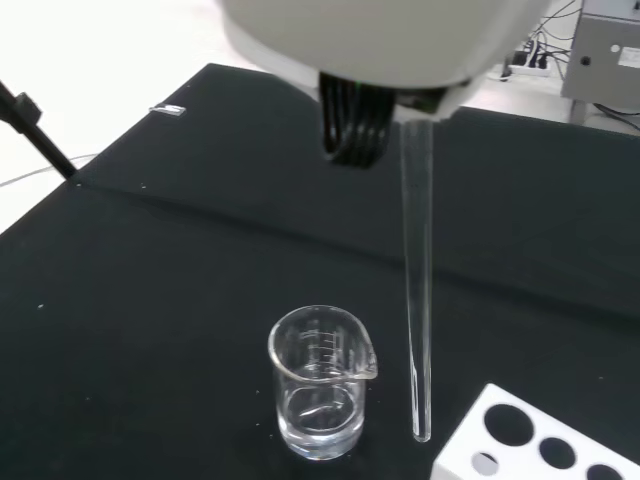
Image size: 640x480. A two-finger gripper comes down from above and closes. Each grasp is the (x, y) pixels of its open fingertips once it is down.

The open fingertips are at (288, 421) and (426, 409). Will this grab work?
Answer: No

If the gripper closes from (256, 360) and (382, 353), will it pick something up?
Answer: Yes

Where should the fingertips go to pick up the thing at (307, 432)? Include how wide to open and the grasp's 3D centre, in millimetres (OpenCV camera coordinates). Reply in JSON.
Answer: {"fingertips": [[256, 368], [386, 366]], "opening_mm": 90, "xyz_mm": [-1, 87, 422]}

